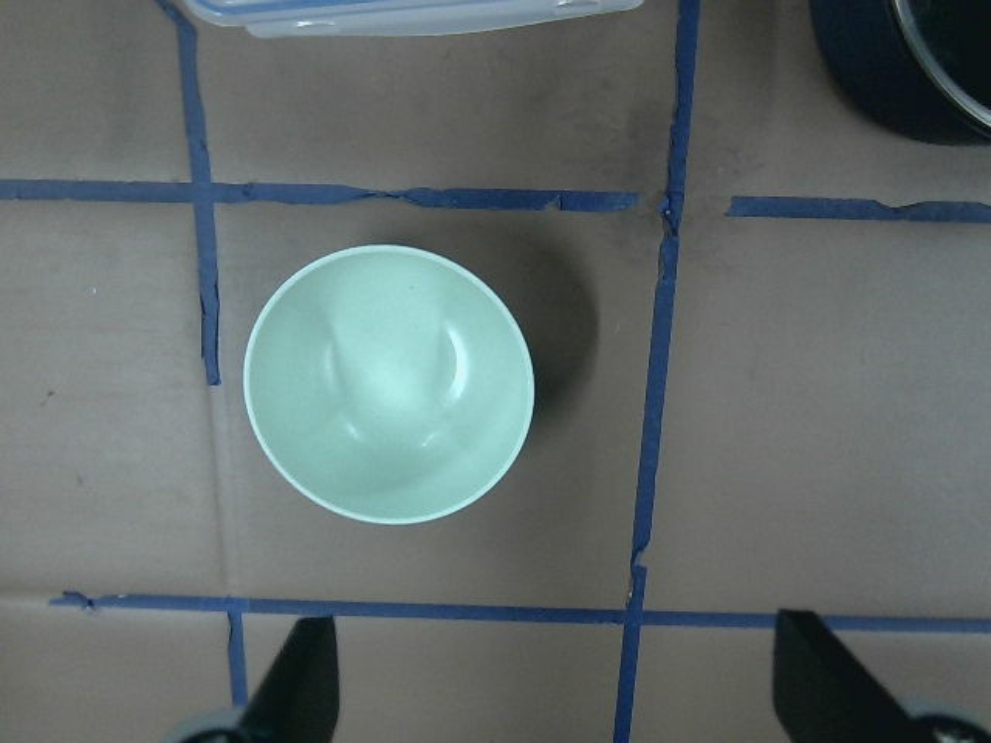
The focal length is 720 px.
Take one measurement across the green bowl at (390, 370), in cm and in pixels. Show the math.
Actual span ≈ 13.4 cm
Opposite edges: (243, 383), (533, 383)
Apparent span = 533 - 243 = 290 px
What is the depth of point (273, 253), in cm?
36.9
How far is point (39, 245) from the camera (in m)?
0.37
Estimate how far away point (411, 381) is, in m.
0.38
